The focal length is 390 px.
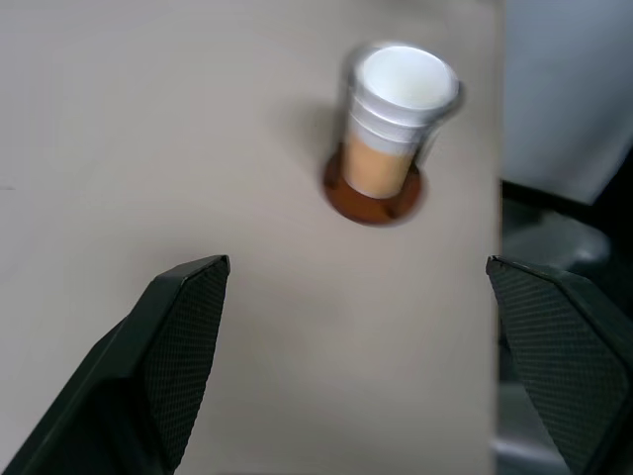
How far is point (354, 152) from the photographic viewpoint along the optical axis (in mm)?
330

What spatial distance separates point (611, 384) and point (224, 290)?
0.264 ft

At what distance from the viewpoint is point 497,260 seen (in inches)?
3.98

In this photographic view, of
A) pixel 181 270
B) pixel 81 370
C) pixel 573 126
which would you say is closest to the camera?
pixel 81 370

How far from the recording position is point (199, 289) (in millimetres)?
81

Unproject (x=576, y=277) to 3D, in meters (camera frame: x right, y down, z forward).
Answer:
(0.052, 0.008, 0.078)

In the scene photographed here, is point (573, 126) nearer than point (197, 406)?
No

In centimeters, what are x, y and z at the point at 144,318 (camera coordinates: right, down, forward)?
(-2.9, 1.3, 6.7)

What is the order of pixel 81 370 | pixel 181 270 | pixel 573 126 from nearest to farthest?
pixel 81 370 < pixel 181 270 < pixel 573 126

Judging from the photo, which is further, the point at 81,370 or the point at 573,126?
the point at 573,126

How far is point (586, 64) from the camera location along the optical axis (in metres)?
0.89

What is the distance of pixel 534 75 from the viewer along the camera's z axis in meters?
0.92

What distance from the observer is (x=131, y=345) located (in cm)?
6.1

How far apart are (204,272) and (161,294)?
0.044 ft

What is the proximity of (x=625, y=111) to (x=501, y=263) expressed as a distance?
44.23 inches

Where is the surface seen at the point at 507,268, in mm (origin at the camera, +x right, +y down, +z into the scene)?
(47, 7, 95)

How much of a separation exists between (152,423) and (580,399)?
7.3 centimetres

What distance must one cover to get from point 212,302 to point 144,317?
0.02 metres

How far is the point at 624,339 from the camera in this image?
2.45 inches

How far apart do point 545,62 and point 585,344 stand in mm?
1060

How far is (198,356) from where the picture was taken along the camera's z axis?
0.08 meters

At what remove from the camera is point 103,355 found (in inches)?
2.38
